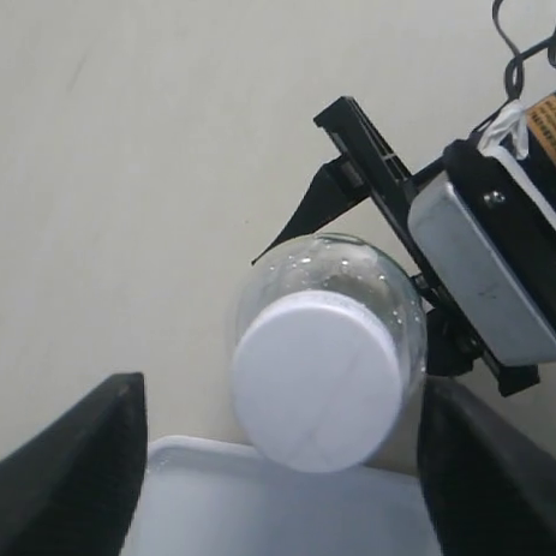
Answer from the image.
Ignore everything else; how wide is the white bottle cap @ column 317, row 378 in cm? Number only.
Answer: 4.0
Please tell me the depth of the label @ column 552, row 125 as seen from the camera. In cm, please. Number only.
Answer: 25.2
